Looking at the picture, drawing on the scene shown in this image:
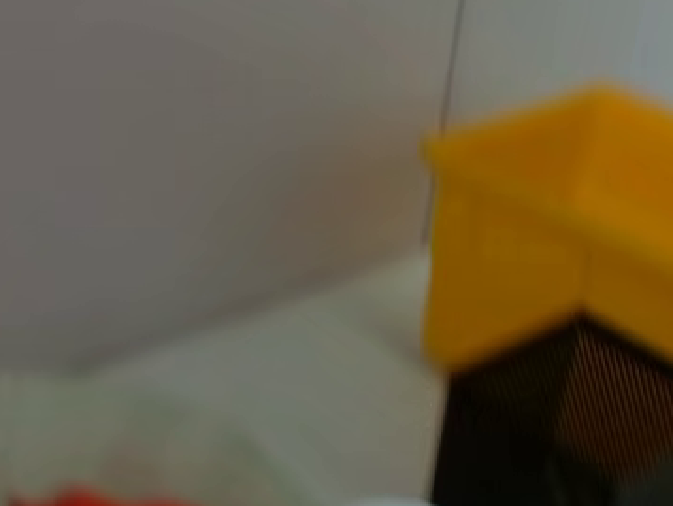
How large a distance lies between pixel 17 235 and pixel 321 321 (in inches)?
6.57

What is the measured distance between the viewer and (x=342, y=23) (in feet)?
1.789

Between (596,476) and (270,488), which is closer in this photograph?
(596,476)

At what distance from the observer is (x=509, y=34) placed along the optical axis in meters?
0.628

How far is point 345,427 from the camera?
0.513 metres

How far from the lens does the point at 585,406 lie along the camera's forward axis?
42.1cm

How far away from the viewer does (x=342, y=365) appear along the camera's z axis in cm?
55.5

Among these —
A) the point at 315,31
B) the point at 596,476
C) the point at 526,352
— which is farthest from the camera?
the point at 315,31

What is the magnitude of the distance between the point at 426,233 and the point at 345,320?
95 millimetres

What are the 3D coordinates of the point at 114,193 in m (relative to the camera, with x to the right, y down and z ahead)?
(-0.096, -0.026, 0.504)

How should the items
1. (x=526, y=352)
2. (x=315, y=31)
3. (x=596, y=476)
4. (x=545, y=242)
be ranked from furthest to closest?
(x=315, y=31) > (x=545, y=242) > (x=526, y=352) > (x=596, y=476)

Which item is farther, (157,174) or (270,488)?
(157,174)

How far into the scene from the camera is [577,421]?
0.426 metres

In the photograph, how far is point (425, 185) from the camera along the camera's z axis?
2.098ft

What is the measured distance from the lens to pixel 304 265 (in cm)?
60.4

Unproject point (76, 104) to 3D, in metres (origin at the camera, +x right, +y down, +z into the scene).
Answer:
(-0.104, -0.059, 0.472)

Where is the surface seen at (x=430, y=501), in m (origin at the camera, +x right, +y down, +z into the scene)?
(0.033, 0.086, 0.394)

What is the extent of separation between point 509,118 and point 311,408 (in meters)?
0.164

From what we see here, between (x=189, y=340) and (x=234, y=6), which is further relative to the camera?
(x=189, y=340)

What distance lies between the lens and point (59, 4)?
44.8 centimetres

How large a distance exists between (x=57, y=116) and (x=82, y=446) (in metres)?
0.134

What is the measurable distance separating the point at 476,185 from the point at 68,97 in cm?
17.1

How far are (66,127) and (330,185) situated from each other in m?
0.157
